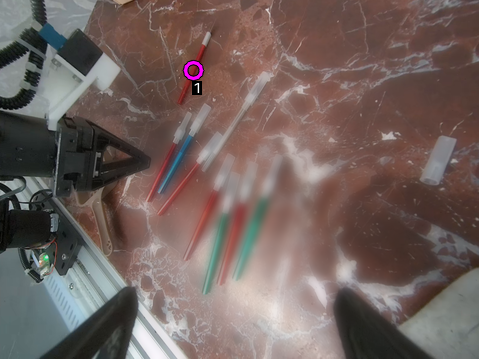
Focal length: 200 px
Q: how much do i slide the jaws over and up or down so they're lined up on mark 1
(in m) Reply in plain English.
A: To point right at mark 1, I need to shift 0.066 meters left and 0.090 meters up.
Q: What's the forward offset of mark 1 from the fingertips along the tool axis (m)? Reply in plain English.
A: The approach-axis offset between the TCP and mark 1 is 0.295 meters.
